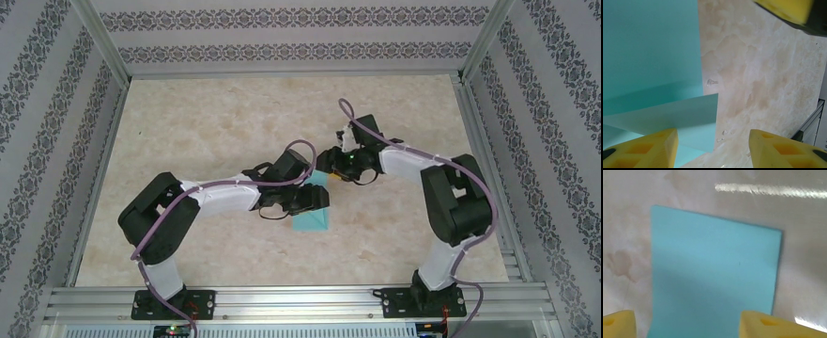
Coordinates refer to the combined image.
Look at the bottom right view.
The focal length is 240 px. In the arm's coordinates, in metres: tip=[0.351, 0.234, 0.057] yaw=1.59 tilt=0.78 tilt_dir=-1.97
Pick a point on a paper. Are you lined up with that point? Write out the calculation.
Paper: pixel (713, 277)
Where the gripper would land if lowered straight down: (749, 285)
Error right in the image: about -0.024 m
Error up in the image: about -0.002 m
Image right, in the arm's axes = (cos(yaw), sin(yaw)) = (cos(1.59), sin(1.59)) = (-0.019, 1.000)
Image up, in the arm's axes = (-sin(yaw), cos(yaw)) = (-1.000, -0.019)
Move = error right * image right + error up * image up = -0.024 * (-0.019, 1.000) + (-0.002) * (-1.000, -0.019) = (0.002, -0.024) m
Goal = tip + move = (0.351, 0.234) + (0.002, -0.024) = (0.353, 0.210) m
Distance to move = sqrt(0.002^2 + (-0.024)^2) = 0.024 m
Lined up (within 0.02 m)? 0.024 >= 0.02, so no
